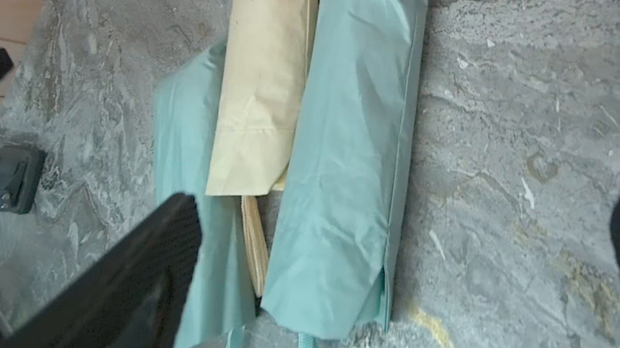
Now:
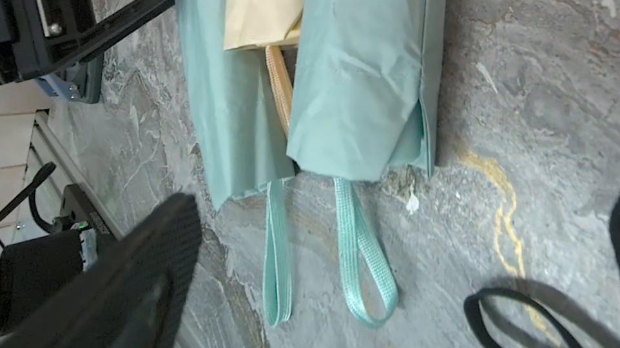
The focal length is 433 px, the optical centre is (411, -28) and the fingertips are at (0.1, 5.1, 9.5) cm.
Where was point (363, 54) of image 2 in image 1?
[341, 224]
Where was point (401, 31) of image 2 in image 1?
[373, 205]
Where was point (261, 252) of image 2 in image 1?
out of view
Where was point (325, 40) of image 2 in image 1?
[310, 208]
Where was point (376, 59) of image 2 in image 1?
[351, 228]
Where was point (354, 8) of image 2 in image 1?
[337, 182]
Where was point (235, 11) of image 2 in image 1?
[222, 160]
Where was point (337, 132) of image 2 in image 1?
[314, 294]
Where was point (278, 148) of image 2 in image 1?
[246, 295]
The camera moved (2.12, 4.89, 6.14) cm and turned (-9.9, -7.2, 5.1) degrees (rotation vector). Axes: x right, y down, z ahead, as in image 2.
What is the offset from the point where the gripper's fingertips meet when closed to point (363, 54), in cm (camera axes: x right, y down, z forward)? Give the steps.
Same point in image 1: (341, 224)
Lens distortion: small, but non-square pixels can throw off triangulation
Depth ≈ 17.2 cm
Right of the camera ≈ -1.9 cm
Down from the camera ≈ 3.1 cm
From the fingertips = (right, down, depth) − fingertips = (-1.9, 3.1, 17.2) − (0.1, 5.1, 9.5) = (-2.0, -2.0, 7.7) cm
Between the fingers? no
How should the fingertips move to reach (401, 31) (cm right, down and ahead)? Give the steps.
Same point in image 1: (373, 205)
Lens distortion: small, but non-square pixels can throw off triangulation
Depth ≈ 17.1 cm
Right of the camera = (x − centre x) × depth / focal length = (401 − 411) × 17.1 / 433 = -0.4 cm
Down from the camera = (y − centre y) × depth / focal length = (31 − (-28)) × 17.1 / 433 = 2.3 cm
From the fingertips = (right, down, depth) − fingertips = (-0.4, 2.3, 17.1) − (0.1, 5.1, 9.5) = (-0.5, -2.8, 7.6) cm
Between the fingers? no
